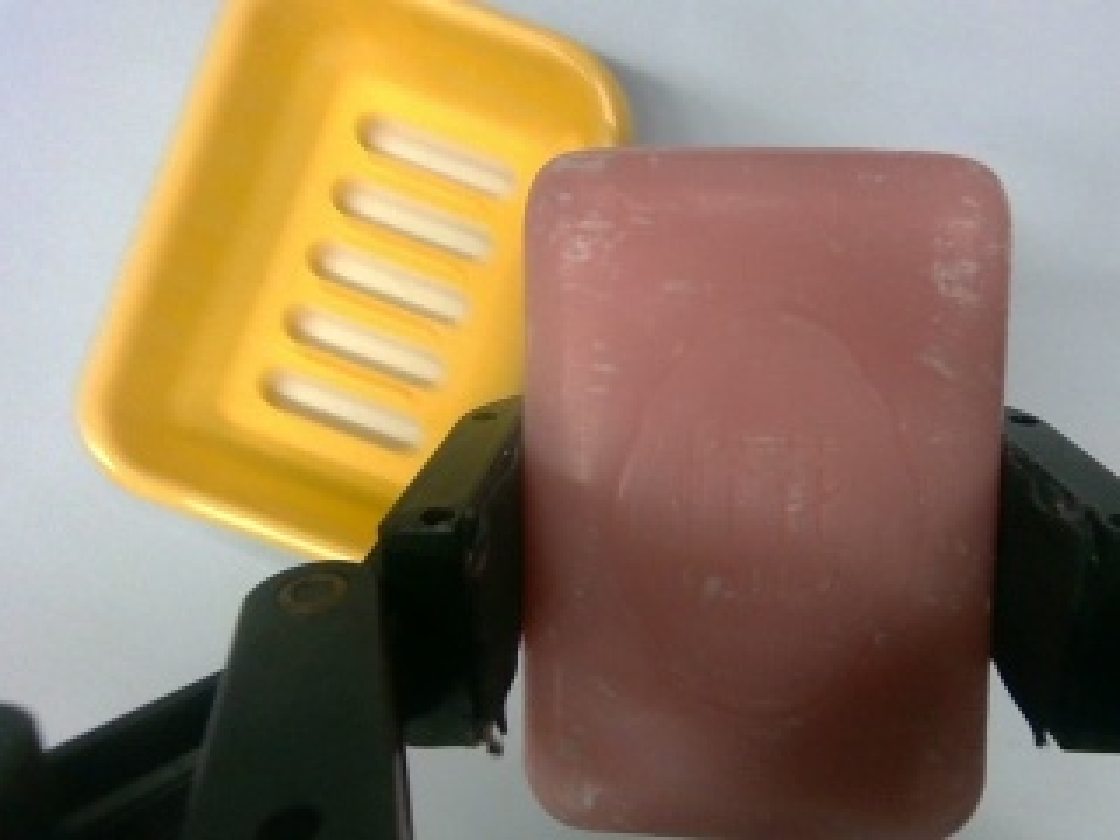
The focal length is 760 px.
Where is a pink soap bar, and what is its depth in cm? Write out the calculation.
Pixel: (768, 288)
Endpoints: (526, 493), (995, 493)
Apparent span = 995 - 526 = 469 px
True span ≈ 4.9 cm
Distance from the camera = focal length · true span / apparent span = 760 · 4.9 / 469 = 7.9 cm
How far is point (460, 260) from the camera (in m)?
0.196
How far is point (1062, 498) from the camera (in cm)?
7.5
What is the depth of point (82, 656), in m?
0.203
